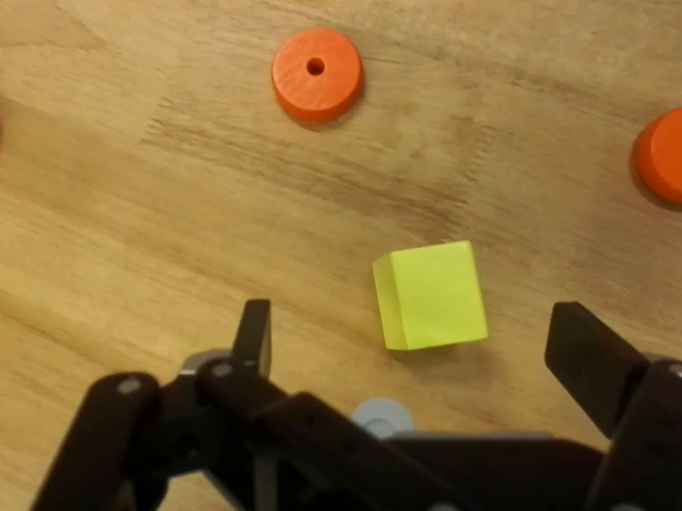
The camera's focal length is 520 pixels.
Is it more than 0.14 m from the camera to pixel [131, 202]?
Yes.

